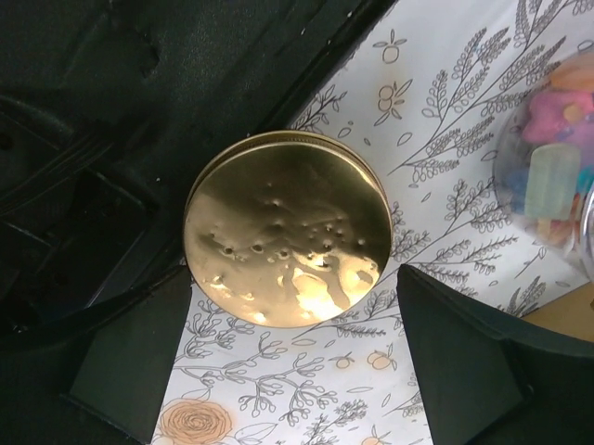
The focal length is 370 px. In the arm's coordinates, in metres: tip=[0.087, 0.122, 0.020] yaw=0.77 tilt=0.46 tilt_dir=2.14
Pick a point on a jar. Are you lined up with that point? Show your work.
Jar: at (543, 171)
Where the gripper would land: (293, 273)
Error right in the image: about 0.085 m
Error up in the image: about 0.046 m
Image right, in the arm's axes = (cos(yaw), sin(yaw)) = (cos(0.77), sin(0.77)) = (0.718, 0.696)
Image up, in the arm's axes = (-sin(yaw), cos(yaw)) = (-0.696, 0.718)
Move = error right * image right + error up * image up = 0.085 * (0.718, 0.696) + 0.046 * (-0.696, 0.718) = (0.029, 0.092) m
Target = tip + move = (0.087, 0.122) + (0.029, 0.092) = (0.116, 0.214) m
Length of the move = sqrt(0.029^2 + 0.092^2) = 0.096 m
Lined up (within 0.02 m)? 0.096 >= 0.02, so no
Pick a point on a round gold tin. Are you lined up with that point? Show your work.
Round gold tin: at (288, 226)
Where the gripper would land: (293, 273)
Error right in the image: about -0.003 m
Error up in the image: about 0.028 m
Image right, in the arm's axes = (cos(yaw), sin(yaw)) = (cos(0.77), sin(0.77)) = (0.718, 0.696)
Image up, in the arm's axes = (-sin(yaw), cos(yaw)) = (-0.696, 0.718)
Move = error right * image right + error up * image up = -0.003 * (0.718, 0.696) + 0.028 * (-0.696, 0.718) = (-0.022, 0.018) m
Target = tip + move = (0.087, 0.122) + (-0.022, 0.018) = (0.065, 0.140) m
Length of the move = sqrt((-0.022)^2 + 0.018^2) = 0.028 m
Lined up (within 0.02 m)? 0.028 >= 0.02, so no
